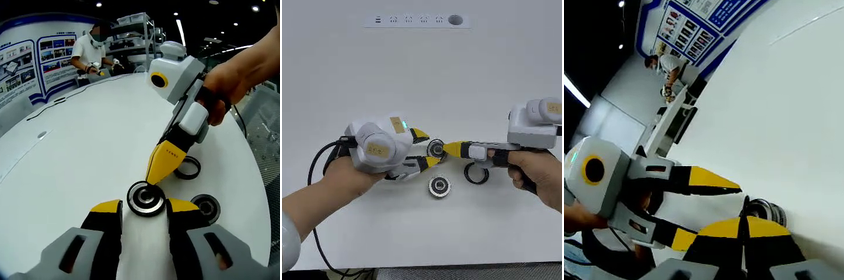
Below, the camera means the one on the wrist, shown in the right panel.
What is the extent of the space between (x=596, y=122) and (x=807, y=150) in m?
4.70

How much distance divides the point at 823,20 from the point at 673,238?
401mm

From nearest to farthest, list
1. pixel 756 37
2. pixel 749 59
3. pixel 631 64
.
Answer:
1. pixel 749 59
2. pixel 756 37
3. pixel 631 64

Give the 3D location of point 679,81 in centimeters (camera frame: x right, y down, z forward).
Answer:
(-35.0, -76.0, 226.1)

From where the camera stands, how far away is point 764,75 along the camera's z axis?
0.31 m

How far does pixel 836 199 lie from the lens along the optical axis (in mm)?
94

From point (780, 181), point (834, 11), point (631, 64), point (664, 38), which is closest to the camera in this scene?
point (780, 181)

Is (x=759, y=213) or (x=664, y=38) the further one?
(x=664, y=38)

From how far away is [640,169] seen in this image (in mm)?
183

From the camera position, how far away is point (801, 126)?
163 millimetres

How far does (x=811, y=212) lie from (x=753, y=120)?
17.4cm

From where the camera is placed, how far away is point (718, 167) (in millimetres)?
279

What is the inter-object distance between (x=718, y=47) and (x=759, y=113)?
2945 millimetres

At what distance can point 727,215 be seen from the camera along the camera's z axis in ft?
0.64

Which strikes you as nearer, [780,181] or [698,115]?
[780,181]

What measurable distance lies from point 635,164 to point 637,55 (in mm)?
4927

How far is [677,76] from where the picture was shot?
2.15 meters

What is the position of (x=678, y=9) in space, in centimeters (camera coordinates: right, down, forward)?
(-53.9, -205.6, 231.1)

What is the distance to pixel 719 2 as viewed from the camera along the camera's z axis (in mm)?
1895

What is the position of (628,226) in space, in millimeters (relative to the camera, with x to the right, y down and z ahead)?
(-82, 87, 157)

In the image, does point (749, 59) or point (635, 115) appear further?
point (635, 115)

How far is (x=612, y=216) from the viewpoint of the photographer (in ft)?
0.54

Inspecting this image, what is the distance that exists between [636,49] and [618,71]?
717 mm
